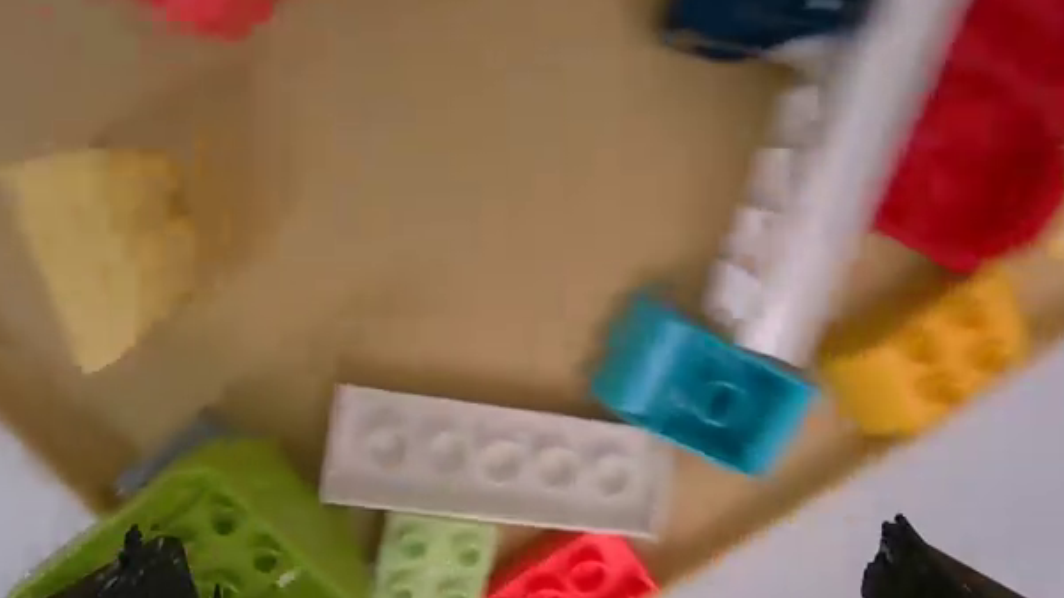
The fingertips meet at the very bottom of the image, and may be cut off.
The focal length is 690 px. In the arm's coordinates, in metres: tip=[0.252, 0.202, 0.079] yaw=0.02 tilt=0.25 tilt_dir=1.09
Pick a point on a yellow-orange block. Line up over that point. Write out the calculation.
Yellow-orange block: pixel (932, 358)
Going straight down, the gripper lands at: (477, 355)
Gap right in the image ≈ 0.130 m
Gap up in the image ≈ -0.001 m
Image right, in the arm's axes = (cos(yaw), sin(yaw)) = (cos(0.02), sin(0.02)) = (1.000, 0.020)
Image up, in the arm's axes = (-sin(yaw), cos(yaw)) = (-0.020, 1.000)
Move = gap right × image right + gap up × image up = 0.130 × (1.000, 0.020) + (-0.001) × (-0.020, 1.000) = (0.130, 0.002) m
New position = tip + move = (0.252, 0.202) + (0.130, 0.002) = (0.382, 0.204) m
Length of the move = √(0.130² + 0.002²) = 0.130 m
Lined up to begin with (within 0.02 m)? 0.130 ≥ 0.02, so no
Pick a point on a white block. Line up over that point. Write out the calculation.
White block: pixel (493, 460)
Going straight down, the gripper lands at: (477, 355)
Gap right in the image ≈ 0.003 m
Gap up in the image ≈ -0.028 m
Image right, in the arm's axes = (cos(yaw), sin(yaw)) = (cos(0.02), sin(0.02)) = (1.000, 0.020)
Image up, in the arm's axes = (-sin(yaw), cos(yaw)) = (-0.020, 1.000)
Move = gap right × image right + gap up × image up = 0.003 × (1.000, 0.020) + (-0.028) × (-0.020, 1.000) = (0.004, -0.028) m
New position = tip + move = (0.252, 0.202) + (0.004, -0.028) = (0.256, 0.174) m
Length of the move = √(0.004² + (-0.028)²) = 0.028 m
Lined up to begin with (within 0.02 m)? 0.028 ≥ 0.02, so no
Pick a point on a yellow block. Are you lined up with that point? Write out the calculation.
Yellow block: pixel (105, 248)
Going straight down, the gripper lands at: (477, 355)
Gap right in the image ≈ -0.082 m
Gap up in the image ≈ 0.038 m
Image right, in the arm's axes = (cos(yaw), sin(yaw)) = (cos(0.02), sin(0.02)) = (1.000, 0.020)
Image up, in the arm's axes = (-sin(yaw), cos(yaw)) = (-0.020, 1.000)
Move = gap right × image right + gap up × image up = -0.082 × (1.000, 0.020) + 0.038 × (-0.020, 1.000) = (-0.083, 0.036) m
New position = tip + move = (0.252, 0.202) + (-0.083, 0.036) = (0.169, 0.238) m
Length of the move = √((-0.083)² + 0.036²) = 0.090 m
Lined up (within 0.02 m)? 0.090 ≥ 0.02, so no
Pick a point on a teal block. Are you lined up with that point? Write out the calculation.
Teal block: pixel (701, 381)
Going straight down, the gripper lands at: (477, 355)
Gap right in the image ≈ 0.062 m
Gap up in the image ≈ -0.005 m
Image right, in the arm's axes = (cos(yaw), sin(yaw)) = (cos(0.02), sin(0.02)) = (1.000, 0.020)
Image up, in the arm's axes = (-sin(yaw), cos(yaw)) = (-0.020, 1.000)
Move = gap right × image right + gap up × image up = 0.062 × (1.000, 0.020) + (-0.005) × (-0.020, 1.000) = (0.062, -0.004) m
New position = tip + move = (0.252, 0.202) + (0.062, -0.004) = (0.314, 0.198) m
Length of the move = √(0.062² + (-0.004)²) = 0.062 m
Lined up (within 0.02 m)? 0.062 ≥ 0.02, so no
